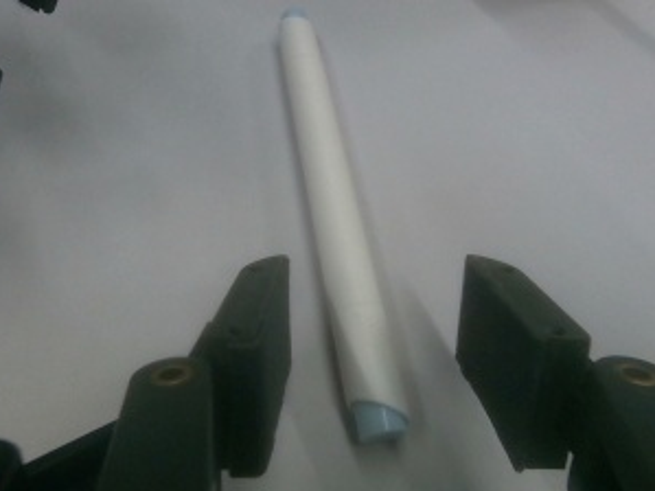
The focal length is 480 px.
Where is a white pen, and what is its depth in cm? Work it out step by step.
Position in the image: (338, 233)
Edges: (311, 234), (365, 223)
Size in pixels = √((365 - 311)² + (234 - 223)²) = 55 px
Physical size ≈ 1.5 cm
Depth = focal length × physical size / size in pixels = 480 × 1.5 / 55 = 13.1 cm
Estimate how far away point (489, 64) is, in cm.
17.6
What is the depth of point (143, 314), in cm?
11.6
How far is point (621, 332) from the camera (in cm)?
12.3
